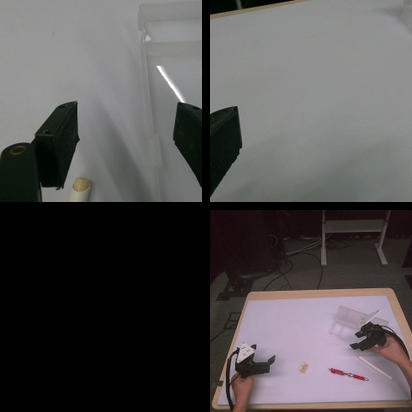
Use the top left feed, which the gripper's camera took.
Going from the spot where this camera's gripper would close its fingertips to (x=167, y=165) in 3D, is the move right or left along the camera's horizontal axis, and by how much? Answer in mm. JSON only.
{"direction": "right", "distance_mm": 37}

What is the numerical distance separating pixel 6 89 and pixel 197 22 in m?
0.190

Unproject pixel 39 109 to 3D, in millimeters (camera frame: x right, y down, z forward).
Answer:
(-53, 7, 159)

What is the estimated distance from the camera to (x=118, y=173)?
5.37 inches

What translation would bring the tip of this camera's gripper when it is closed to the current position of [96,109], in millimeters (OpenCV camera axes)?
(-17, 1, 42)

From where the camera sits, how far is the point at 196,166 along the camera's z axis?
3.05 inches

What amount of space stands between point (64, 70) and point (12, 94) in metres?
0.050

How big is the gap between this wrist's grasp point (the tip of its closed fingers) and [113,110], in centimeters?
4.0

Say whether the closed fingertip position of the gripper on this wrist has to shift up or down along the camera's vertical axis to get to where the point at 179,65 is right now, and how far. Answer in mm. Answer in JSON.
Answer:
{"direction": "up", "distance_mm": 38}

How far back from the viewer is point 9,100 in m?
0.163

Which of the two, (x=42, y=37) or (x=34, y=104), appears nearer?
(x=34, y=104)

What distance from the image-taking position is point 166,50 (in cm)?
16.6

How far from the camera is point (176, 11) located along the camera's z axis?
0.179 meters

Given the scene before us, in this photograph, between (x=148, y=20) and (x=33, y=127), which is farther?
(x=148, y=20)

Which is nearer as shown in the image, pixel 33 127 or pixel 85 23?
pixel 33 127

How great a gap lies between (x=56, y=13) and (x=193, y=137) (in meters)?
0.175

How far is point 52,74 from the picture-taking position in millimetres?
168

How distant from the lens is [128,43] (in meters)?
0.171

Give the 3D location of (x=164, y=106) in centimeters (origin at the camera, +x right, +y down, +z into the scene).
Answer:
(5.3, 0.5, 15.0)

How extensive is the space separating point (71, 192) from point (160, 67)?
124 millimetres

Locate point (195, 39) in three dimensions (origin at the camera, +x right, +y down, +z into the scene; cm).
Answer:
(8.9, -5.7, 16.7)

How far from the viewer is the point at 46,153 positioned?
0.070m

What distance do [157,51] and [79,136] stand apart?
10.3 centimetres

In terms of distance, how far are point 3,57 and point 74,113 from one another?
0.126 metres

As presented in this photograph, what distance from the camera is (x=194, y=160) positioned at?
80 mm
